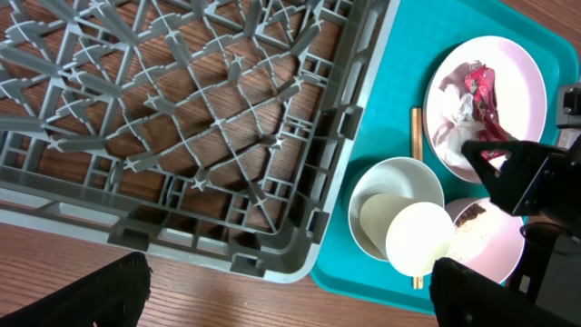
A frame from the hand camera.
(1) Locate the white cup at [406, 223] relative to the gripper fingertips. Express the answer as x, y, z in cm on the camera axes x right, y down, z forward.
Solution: (11.3, 2.4, 19.2)
